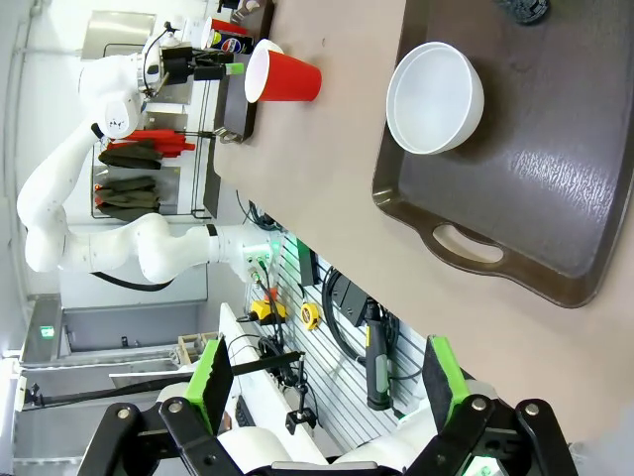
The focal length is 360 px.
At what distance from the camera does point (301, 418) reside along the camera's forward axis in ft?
2.87

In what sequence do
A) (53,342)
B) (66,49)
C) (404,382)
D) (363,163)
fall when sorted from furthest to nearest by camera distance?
(53,342)
(66,49)
(404,382)
(363,163)

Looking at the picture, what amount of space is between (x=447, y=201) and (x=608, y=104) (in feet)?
0.66

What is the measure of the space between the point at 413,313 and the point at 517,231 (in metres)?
0.17

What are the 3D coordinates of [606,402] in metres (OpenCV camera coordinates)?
(0.246, 0.133, 0.210)

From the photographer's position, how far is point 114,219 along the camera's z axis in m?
3.64

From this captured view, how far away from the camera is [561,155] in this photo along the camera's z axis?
0.823ft

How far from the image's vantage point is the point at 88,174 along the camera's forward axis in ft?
10.80

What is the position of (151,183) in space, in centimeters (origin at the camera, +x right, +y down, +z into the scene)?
(-189.2, -69.6, 372.4)

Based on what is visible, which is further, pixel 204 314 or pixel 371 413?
pixel 204 314

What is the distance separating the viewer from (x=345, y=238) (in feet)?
1.74

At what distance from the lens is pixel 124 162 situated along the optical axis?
3.33 m

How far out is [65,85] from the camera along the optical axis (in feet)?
9.21

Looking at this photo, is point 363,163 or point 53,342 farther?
point 53,342

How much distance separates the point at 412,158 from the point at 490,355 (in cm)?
23.9

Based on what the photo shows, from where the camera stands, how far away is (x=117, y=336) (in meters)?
3.95

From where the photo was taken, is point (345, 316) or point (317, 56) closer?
point (317, 56)

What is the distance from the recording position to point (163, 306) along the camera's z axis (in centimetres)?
414.2

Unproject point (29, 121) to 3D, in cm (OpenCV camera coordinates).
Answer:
(-306.4, -131.4, 274.1)

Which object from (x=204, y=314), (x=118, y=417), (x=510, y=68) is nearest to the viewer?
(x=118, y=417)

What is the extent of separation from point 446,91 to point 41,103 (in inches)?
161.58

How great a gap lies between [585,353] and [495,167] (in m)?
0.19

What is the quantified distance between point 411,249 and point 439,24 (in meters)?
0.27
